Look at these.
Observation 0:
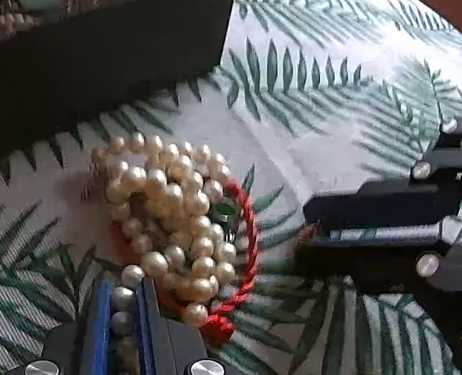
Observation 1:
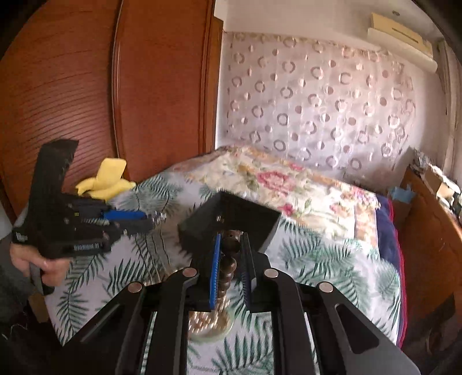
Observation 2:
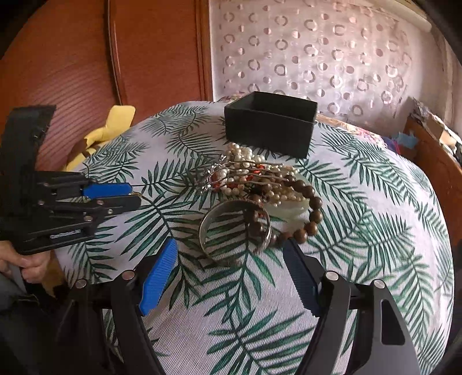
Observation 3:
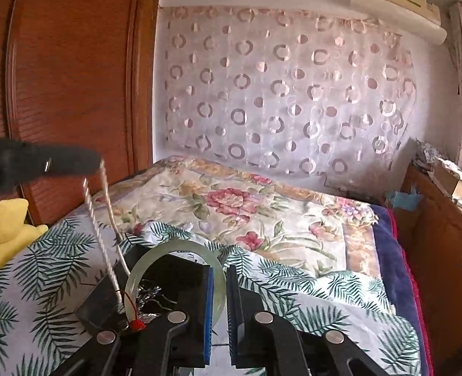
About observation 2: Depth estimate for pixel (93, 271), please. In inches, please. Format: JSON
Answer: {"answer_in": 4.9}
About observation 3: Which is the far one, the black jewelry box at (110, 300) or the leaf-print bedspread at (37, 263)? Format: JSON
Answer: {"answer": "leaf-print bedspread"}
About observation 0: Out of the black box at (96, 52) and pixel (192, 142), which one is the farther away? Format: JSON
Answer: {"answer": "pixel (192, 142)"}
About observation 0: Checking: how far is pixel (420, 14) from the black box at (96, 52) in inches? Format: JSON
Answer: {"answer_in": 13.4}
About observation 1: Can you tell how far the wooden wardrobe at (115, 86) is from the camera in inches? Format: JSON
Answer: {"answer_in": 24.6}
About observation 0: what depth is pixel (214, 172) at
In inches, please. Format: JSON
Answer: {"answer_in": 6.0}
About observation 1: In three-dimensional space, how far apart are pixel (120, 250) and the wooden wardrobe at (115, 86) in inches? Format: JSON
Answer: {"answer_in": 32.0}
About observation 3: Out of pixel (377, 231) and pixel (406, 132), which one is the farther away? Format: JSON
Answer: {"answer": "pixel (406, 132)"}
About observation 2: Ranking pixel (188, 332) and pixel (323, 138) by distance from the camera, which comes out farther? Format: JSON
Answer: {"answer": "pixel (323, 138)"}
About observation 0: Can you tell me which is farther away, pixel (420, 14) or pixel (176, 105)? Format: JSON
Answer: {"answer": "pixel (420, 14)"}
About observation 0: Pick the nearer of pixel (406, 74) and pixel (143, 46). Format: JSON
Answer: {"answer": "pixel (143, 46)"}
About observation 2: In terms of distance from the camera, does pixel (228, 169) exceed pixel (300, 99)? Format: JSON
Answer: {"answer": false}
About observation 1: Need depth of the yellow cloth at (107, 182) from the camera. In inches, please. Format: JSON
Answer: {"answer_in": 22.7}
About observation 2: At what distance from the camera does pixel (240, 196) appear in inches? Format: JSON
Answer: {"answer_in": 7.4}
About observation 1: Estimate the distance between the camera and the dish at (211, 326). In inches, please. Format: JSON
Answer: {"answer_in": 7.2}
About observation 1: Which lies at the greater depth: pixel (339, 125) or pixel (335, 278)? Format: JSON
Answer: {"answer": "pixel (339, 125)"}
